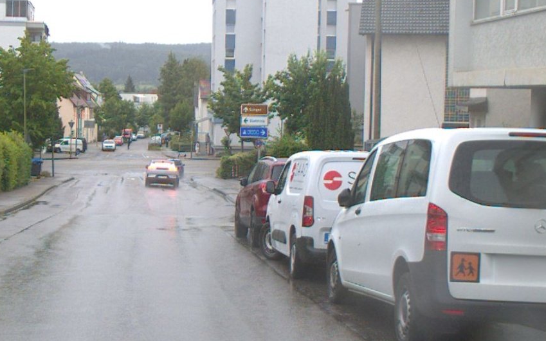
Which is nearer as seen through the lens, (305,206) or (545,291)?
(545,291)

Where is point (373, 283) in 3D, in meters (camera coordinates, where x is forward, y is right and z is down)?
(10.70, 1.01, 1.09)

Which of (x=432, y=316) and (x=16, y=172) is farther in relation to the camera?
(x=16, y=172)

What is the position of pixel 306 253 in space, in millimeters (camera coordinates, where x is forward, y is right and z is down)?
(14603, 453, 1101)

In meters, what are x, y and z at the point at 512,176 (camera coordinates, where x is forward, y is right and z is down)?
(8.82, 1.96, 0.05)

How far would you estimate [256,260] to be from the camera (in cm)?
1448

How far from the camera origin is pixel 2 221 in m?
26.3

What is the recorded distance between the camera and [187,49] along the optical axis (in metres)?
51.4

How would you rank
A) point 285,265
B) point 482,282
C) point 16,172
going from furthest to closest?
point 16,172 → point 285,265 → point 482,282

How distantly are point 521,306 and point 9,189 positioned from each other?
40547 millimetres

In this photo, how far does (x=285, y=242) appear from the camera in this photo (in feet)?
53.4

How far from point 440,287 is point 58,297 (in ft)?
16.5

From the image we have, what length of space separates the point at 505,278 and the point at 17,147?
131 ft

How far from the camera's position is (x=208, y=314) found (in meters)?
10.9

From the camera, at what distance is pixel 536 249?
877cm

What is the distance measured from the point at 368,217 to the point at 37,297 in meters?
3.82

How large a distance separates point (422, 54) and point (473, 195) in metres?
41.0

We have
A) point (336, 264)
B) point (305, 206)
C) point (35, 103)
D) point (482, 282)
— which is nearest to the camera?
point (482, 282)

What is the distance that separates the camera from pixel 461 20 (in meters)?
26.3

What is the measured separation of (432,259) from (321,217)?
5748 millimetres

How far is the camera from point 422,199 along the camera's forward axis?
363 inches

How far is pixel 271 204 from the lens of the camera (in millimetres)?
17961

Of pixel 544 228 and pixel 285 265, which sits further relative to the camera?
pixel 285 265
